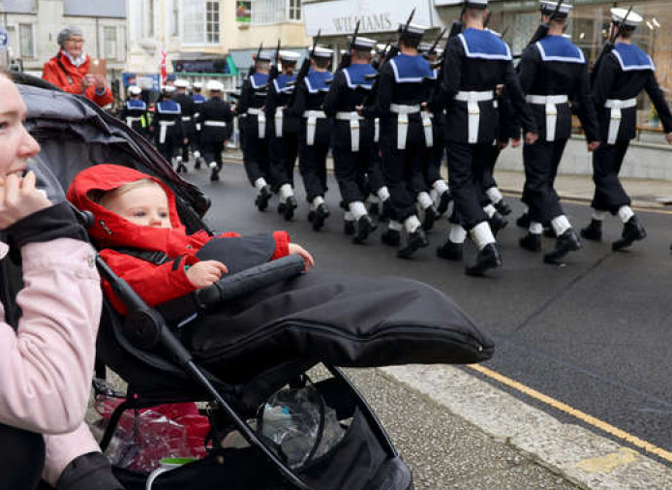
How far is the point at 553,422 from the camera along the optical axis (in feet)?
11.8

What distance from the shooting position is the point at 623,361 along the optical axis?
4.80m

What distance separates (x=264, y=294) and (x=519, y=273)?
16.9 ft

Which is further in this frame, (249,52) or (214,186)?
(249,52)

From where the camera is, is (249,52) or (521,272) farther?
(249,52)

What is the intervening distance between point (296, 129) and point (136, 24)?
144 feet

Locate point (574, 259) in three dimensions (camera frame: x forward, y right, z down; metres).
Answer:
(7.81, 2.25, 0.13)

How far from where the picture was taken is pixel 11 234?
1.77 meters

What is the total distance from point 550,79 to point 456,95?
3.46 ft

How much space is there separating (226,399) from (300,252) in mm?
550

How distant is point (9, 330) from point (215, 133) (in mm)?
15490

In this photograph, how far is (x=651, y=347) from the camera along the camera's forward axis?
16.7 ft

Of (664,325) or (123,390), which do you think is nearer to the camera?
(123,390)

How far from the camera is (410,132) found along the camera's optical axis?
8690 millimetres

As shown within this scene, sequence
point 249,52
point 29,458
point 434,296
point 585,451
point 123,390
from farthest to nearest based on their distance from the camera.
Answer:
point 249,52, point 123,390, point 585,451, point 434,296, point 29,458

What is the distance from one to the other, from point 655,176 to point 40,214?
48.2 feet

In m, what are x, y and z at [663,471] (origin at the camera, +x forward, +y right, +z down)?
(3.16, 1.25, 0.86)

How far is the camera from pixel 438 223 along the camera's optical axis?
1034 centimetres

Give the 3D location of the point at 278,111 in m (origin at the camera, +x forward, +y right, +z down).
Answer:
(11.38, -0.79, -1.83)

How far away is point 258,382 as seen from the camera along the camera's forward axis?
2.25 meters

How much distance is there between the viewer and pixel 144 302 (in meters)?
2.33

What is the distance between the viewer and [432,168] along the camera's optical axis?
386 inches

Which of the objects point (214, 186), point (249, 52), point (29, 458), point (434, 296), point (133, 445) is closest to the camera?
point (29, 458)
